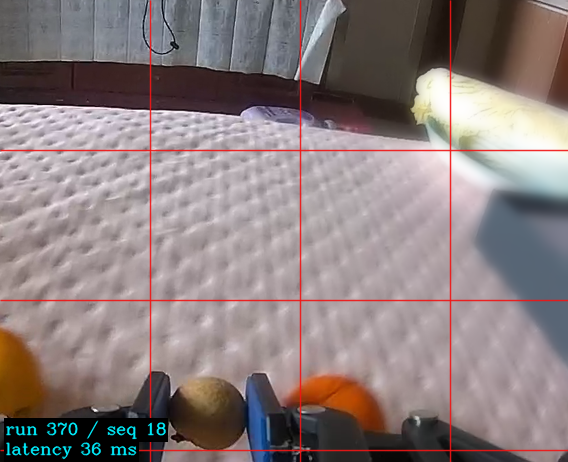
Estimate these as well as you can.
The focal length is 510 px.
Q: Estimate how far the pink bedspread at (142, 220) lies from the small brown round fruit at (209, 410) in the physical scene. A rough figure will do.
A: roughly 18 centimetres
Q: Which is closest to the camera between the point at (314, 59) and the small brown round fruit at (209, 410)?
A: the small brown round fruit at (209, 410)
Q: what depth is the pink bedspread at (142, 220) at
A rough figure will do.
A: roughly 29 centimetres
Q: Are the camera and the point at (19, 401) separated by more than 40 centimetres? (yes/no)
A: no
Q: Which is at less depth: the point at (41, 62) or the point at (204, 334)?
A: the point at (204, 334)
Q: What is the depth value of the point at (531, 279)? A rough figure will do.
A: roughly 28 centimetres
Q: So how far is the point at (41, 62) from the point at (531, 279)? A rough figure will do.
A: roughly 171 centimetres
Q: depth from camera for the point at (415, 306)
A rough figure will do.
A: roughly 27 centimetres
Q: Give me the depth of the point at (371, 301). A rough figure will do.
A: roughly 27 centimetres
